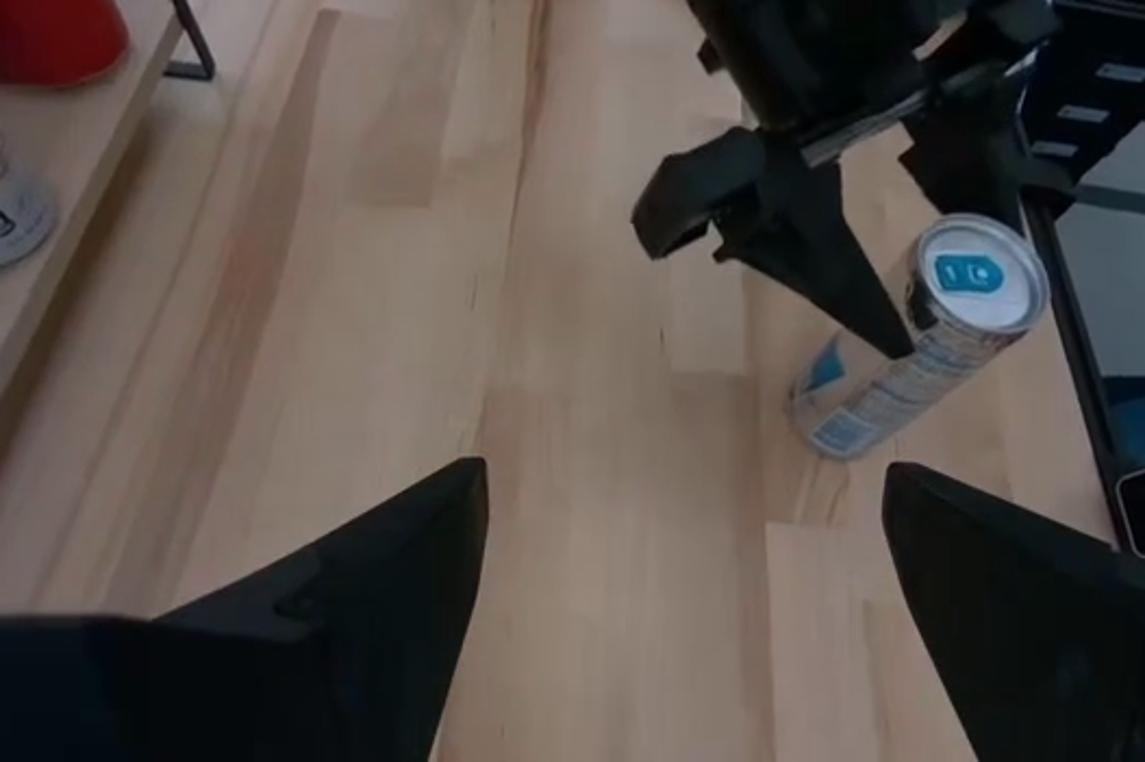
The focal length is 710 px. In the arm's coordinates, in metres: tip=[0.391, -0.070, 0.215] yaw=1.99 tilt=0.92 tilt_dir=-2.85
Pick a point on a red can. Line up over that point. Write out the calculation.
Red can: pixel (40, 31)
Where the gripper would land: (582, 699)
Offset right in the picture ≈ -0.256 m
Offset up in the picture ≈ 0.249 m
Picture right, in the arm's axes = (cos(yaw), sin(yaw)) = (cos(1.99), sin(1.99)) = (-0.407, 0.913)
Picture up, in the arm's axes = (-sin(yaw), cos(yaw)) = (-0.913, -0.407)
Move = offset right × picture right + offset up × picture up = -0.256 × (-0.407, 0.913) + 0.249 × (-0.913, -0.407) = (-0.123, -0.335) m
Goal = tip + move = (0.391, -0.070) + (-0.123, -0.335) = (0.268, -0.405) m
Distance to move = √((-0.123)² + (-0.335)²) = 0.357 m
Lined up before the move (within 0.02 m)? 0.357 ≥ 0.02, so no
